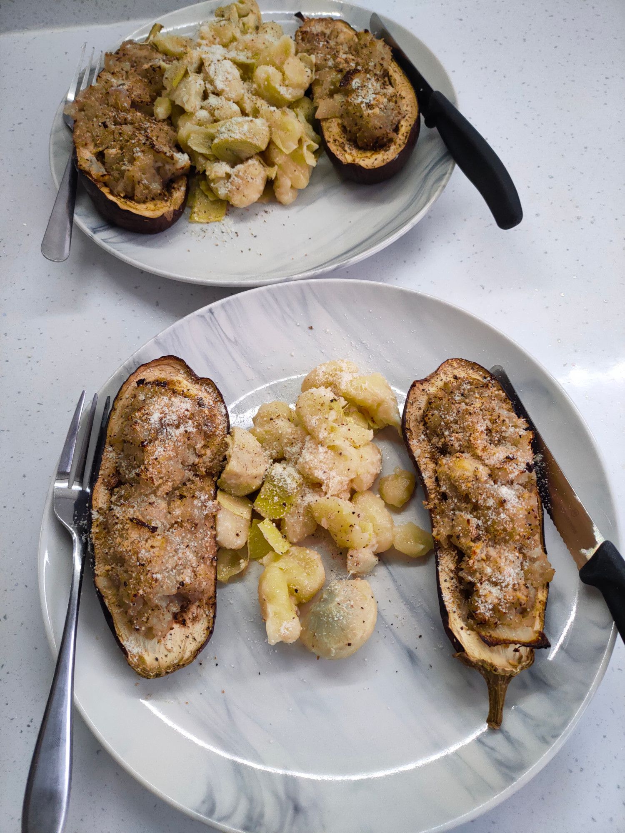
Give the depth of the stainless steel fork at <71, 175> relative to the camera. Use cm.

About 58.5 cm

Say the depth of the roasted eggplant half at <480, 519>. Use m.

About 0.465 m

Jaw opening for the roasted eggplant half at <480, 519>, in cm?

About 5.7 cm

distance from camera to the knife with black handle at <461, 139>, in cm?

About 57.7 cm

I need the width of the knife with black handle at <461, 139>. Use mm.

About 21 mm

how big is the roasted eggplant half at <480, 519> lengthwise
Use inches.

About 7.5 in

